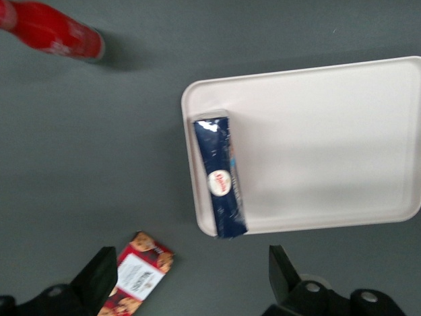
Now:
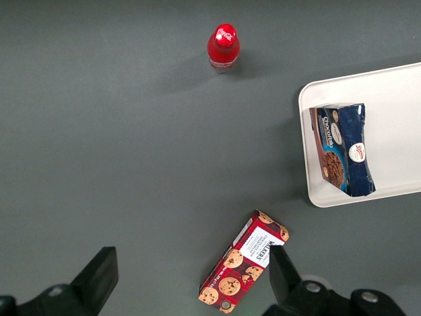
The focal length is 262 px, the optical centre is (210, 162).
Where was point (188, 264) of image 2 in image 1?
hidden
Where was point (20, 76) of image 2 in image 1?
out of view
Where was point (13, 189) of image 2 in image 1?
out of view
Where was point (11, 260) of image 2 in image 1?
out of view
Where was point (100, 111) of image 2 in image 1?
out of view
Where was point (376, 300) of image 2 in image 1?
on the gripper
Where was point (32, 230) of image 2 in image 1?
out of view
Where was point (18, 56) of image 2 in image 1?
out of view
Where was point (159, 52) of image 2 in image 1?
hidden
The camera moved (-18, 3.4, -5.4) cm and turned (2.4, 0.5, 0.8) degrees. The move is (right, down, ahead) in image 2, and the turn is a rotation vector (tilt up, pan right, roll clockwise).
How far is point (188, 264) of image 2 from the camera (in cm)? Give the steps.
In image 1: hidden, so can't triangulate
Depth by eye ≈ 59.5 cm
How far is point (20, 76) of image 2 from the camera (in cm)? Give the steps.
In image 1: out of view, so can't triangulate
Depth by eye ≈ 51.5 cm
